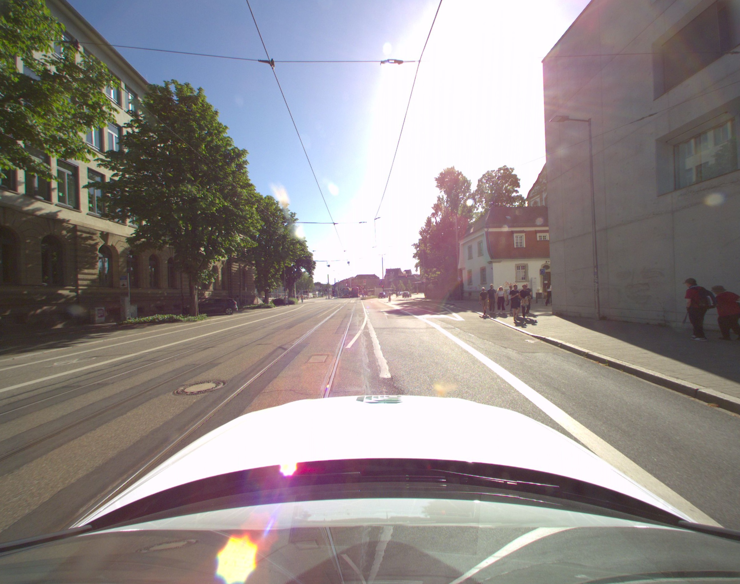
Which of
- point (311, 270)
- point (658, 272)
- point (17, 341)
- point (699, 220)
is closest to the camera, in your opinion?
point (699, 220)

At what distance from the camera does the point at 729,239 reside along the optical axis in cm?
771

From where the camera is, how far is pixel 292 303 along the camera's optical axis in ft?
152

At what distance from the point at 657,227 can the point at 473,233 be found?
929 inches

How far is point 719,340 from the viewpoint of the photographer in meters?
6.85

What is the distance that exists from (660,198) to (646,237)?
131 centimetres

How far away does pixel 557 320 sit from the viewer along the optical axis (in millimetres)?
12497

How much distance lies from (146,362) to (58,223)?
55.3ft

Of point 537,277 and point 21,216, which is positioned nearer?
point 21,216

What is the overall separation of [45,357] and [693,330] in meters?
18.6

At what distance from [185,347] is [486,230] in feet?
94.6

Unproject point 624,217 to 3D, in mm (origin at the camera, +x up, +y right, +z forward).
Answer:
(2812, 9661, 10746)

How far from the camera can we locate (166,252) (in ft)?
83.8

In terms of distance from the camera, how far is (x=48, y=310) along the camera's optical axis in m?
15.5

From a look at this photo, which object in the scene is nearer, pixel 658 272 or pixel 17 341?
pixel 658 272

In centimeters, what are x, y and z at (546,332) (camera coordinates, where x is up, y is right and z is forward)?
(-148, 612, 988)

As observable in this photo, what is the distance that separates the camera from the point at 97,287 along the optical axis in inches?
730

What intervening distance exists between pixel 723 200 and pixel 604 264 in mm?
4096

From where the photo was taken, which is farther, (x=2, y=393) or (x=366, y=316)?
(x=366, y=316)

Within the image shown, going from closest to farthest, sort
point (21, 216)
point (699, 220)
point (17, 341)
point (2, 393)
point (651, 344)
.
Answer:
point (2, 393) < point (651, 344) < point (699, 220) < point (17, 341) < point (21, 216)

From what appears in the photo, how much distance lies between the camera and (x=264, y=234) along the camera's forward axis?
106ft

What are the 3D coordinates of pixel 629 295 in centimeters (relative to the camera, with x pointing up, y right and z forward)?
(-20, 977, 1062)

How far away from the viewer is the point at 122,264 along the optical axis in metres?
20.7
